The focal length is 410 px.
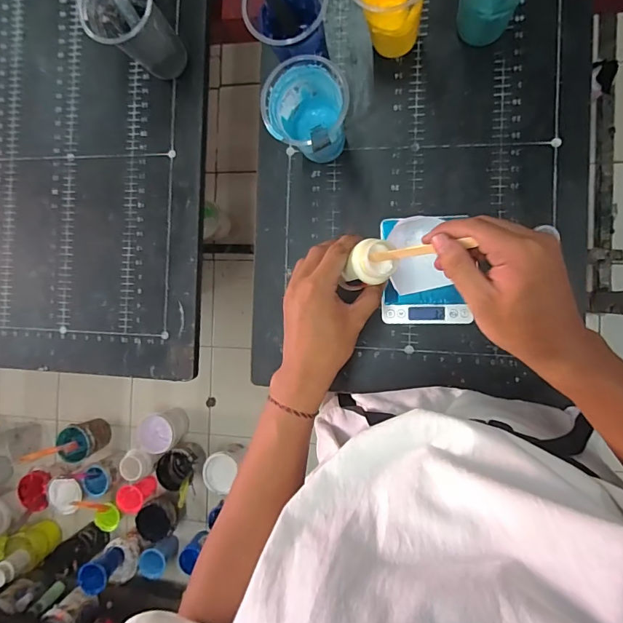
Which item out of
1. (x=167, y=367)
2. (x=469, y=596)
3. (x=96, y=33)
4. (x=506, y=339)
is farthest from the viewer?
(x=167, y=367)

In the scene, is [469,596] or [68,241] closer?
[469,596]

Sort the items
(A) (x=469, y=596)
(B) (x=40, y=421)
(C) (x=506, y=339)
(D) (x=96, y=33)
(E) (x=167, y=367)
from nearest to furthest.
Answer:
1. (A) (x=469, y=596)
2. (C) (x=506, y=339)
3. (D) (x=96, y=33)
4. (E) (x=167, y=367)
5. (B) (x=40, y=421)

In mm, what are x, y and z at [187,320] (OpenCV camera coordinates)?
(-168, 11, 567)

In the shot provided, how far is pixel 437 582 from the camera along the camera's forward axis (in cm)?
23.1

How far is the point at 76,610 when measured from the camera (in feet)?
4.49

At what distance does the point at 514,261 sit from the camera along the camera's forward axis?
27.7cm

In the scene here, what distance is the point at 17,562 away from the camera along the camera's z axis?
139.7cm

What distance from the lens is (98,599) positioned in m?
1.42

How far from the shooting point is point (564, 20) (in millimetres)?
460

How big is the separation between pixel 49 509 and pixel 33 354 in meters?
1.19

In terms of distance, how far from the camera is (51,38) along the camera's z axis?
571 millimetres

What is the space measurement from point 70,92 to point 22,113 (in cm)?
8.3

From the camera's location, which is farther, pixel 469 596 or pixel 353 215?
pixel 353 215

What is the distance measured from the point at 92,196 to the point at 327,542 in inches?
21.19

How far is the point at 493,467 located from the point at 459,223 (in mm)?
182

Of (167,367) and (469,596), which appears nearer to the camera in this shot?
(469,596)

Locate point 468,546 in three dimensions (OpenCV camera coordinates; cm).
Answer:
(9.6, 14.3, 25.9)

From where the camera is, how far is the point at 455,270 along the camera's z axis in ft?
0.99

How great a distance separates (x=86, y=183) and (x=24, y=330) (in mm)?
231

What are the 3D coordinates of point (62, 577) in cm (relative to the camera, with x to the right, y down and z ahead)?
(-81.5, 86.8, 141.8)

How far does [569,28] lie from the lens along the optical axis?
0.46 m

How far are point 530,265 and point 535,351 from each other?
63 millimetres
